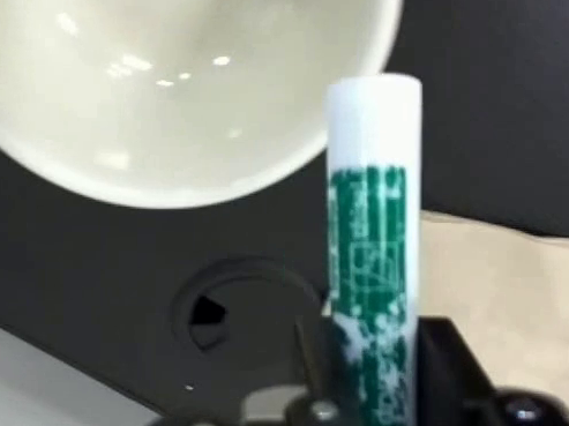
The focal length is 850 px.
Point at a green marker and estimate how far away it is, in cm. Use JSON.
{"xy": [373, 103], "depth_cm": 16.0}
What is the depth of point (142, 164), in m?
0.273
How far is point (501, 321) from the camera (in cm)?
38.0
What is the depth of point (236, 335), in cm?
39.0
